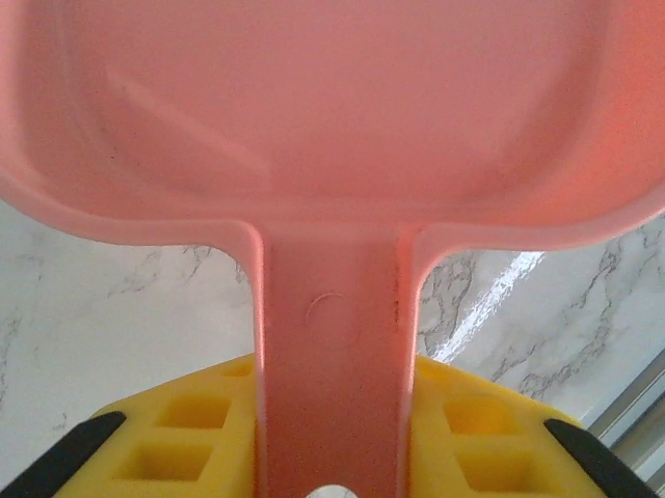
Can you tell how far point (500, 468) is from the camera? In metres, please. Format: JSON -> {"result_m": 0.060}
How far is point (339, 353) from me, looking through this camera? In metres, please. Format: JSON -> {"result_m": 0.068}
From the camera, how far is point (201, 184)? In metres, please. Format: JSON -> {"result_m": 0.095}
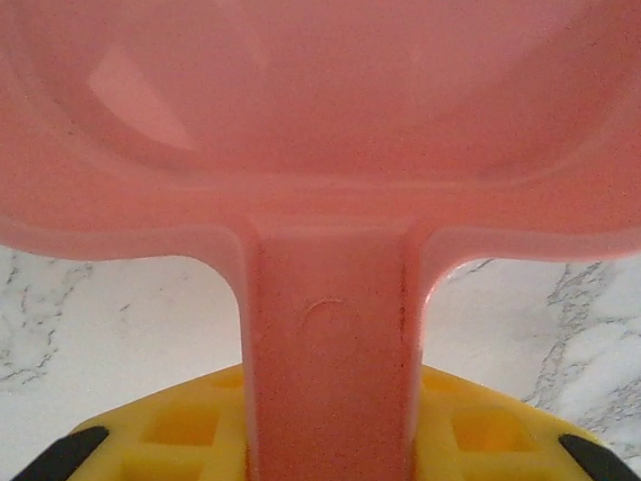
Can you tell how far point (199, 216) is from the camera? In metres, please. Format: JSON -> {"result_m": 0.063}
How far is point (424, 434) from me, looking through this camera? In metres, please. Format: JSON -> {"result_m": 0.069}
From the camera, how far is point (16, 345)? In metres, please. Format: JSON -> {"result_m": 0.133}
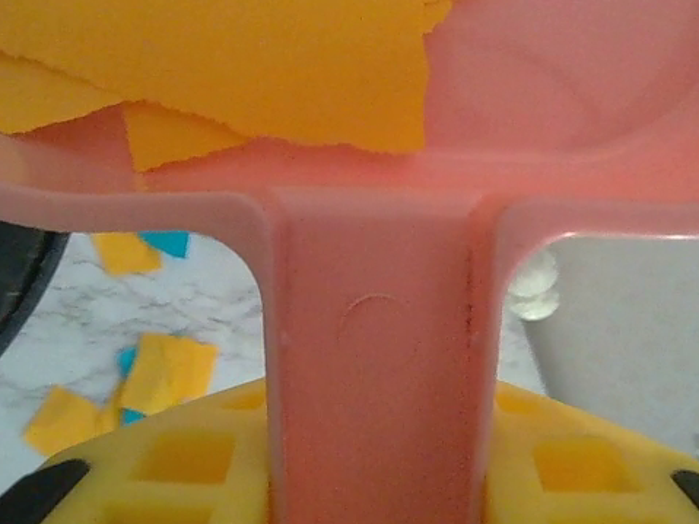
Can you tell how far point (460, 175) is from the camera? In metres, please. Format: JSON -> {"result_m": 0.085}
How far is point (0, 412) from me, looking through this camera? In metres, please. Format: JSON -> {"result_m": 0.344}
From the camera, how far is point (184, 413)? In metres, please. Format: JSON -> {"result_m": 0.083}
